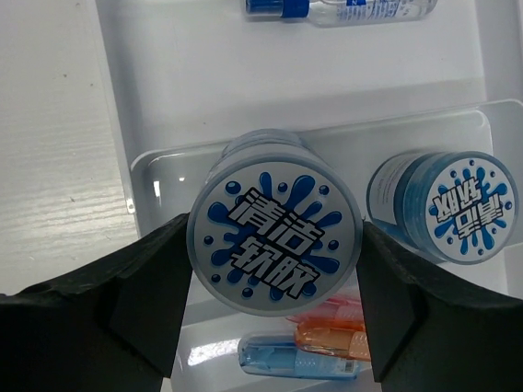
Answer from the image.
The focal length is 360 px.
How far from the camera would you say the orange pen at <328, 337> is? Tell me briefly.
23.6 centimetres from the camera.
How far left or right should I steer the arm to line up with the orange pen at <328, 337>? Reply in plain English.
3.1 centimetres right to line up with the orange pen at <328, 337>.
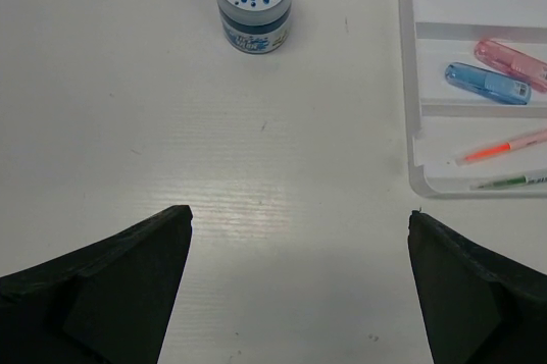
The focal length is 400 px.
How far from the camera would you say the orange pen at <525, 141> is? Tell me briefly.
38.4 centimetres from the camera.
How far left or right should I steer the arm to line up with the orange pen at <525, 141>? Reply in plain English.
20.9 centimetres right to line up with the orange pen at <525, 141>.
